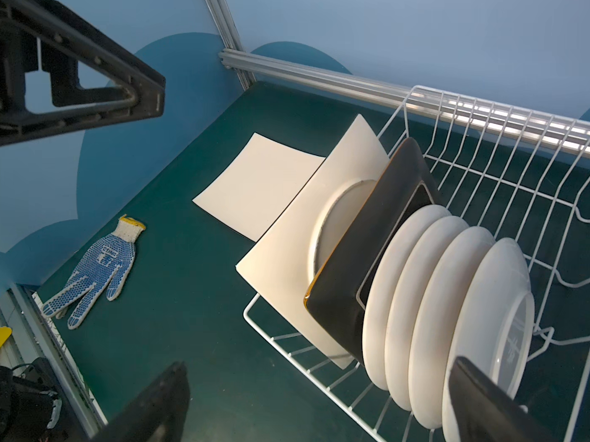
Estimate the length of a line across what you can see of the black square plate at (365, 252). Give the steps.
Actual size: about 19.7 cm
Edges: (330, 336), (420, 151)
Size in pixels = sqrt((420 - 330)^2 + (336 - 151)^2) = 206 px
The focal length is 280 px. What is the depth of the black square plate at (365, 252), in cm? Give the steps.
Distance = focal length * actual size / size in pixels = 280 * 19.7 / 206 = 26.8 cm
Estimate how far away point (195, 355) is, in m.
0.440
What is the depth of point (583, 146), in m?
0.395
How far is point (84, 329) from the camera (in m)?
0.508
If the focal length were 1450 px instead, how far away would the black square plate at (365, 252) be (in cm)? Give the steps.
Distance = focal length * actual size / size in pixels = 1450 * 19.7 / 206 = 138.7 cm
